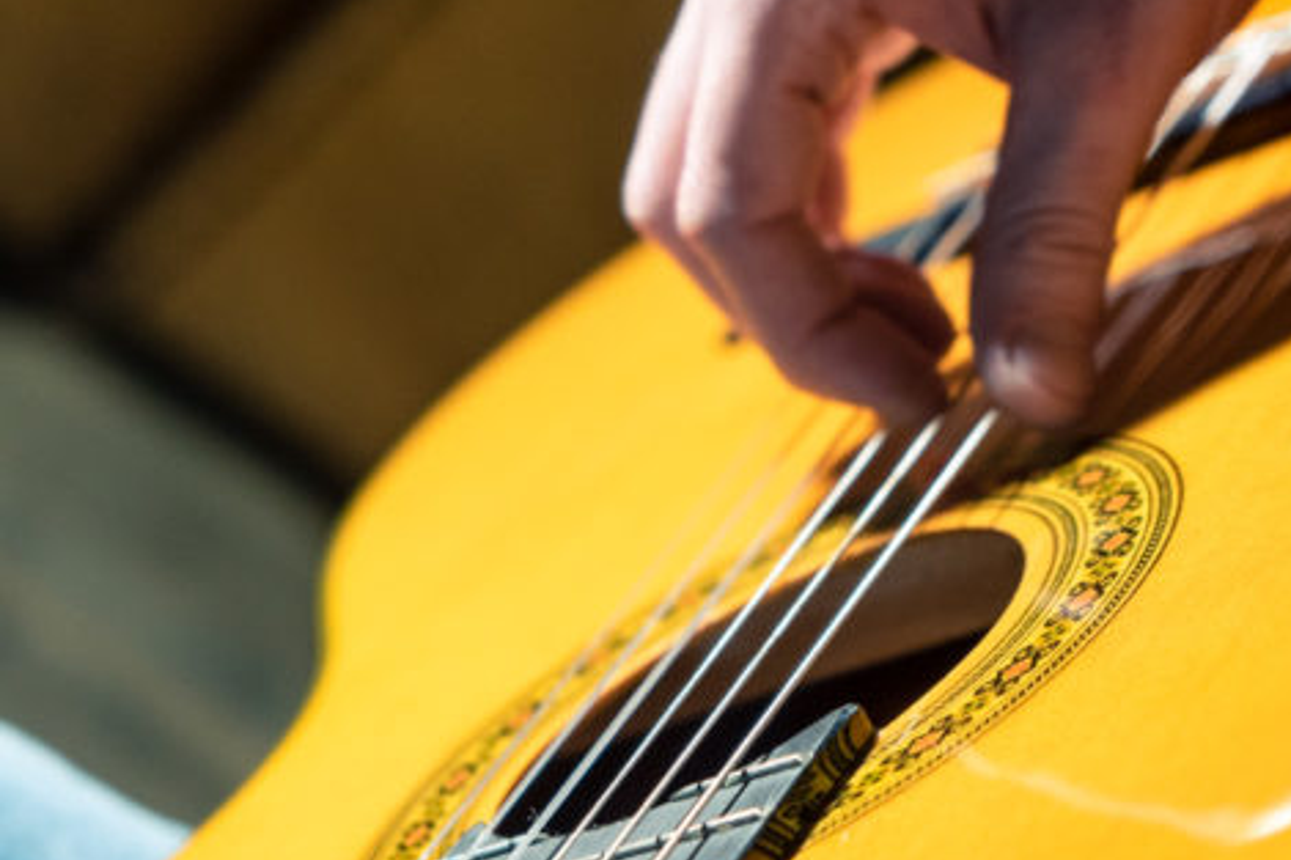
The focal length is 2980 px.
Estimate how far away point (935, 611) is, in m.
0.42
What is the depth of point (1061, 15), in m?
0.42
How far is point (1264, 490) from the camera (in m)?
0.38
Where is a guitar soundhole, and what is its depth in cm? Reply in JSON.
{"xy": [852, 669], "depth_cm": 41.7}
